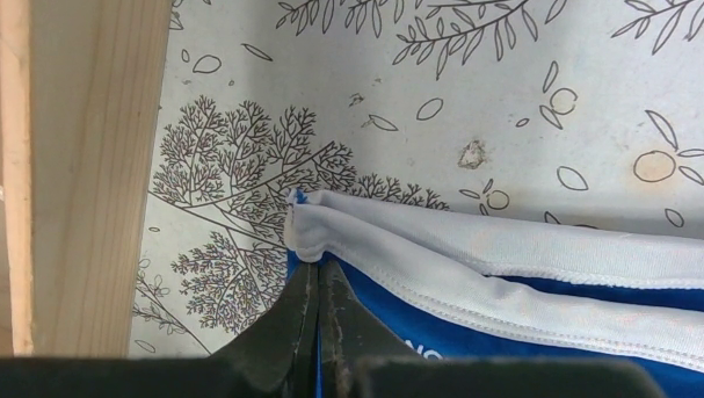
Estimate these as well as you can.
The spot at pixel column 241, row 175 has a depth from the camera of 14.4 centimeters.
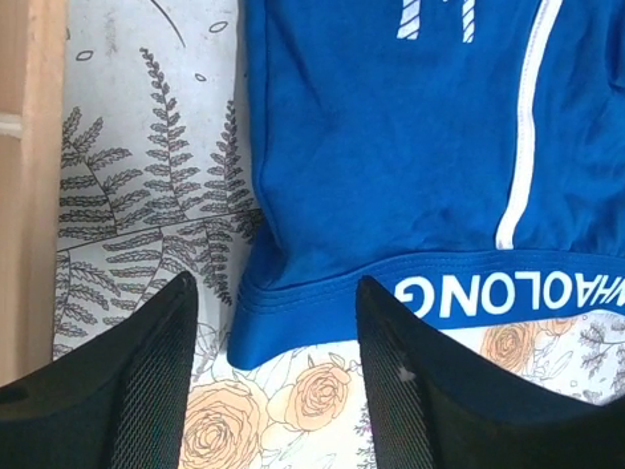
The spot at pixel column 429, row 395 has a depth from the camera of 7.8 centimeters.
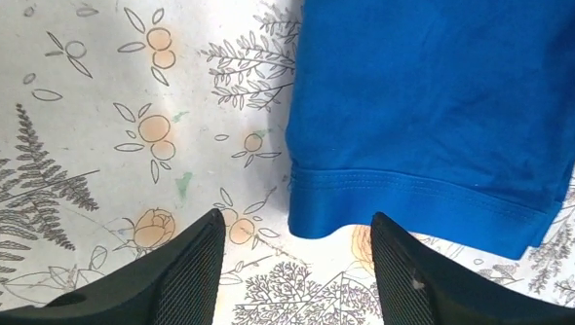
The spot at pixel column 364, row 69 has a depth from the camera of 18.7 centimeters.
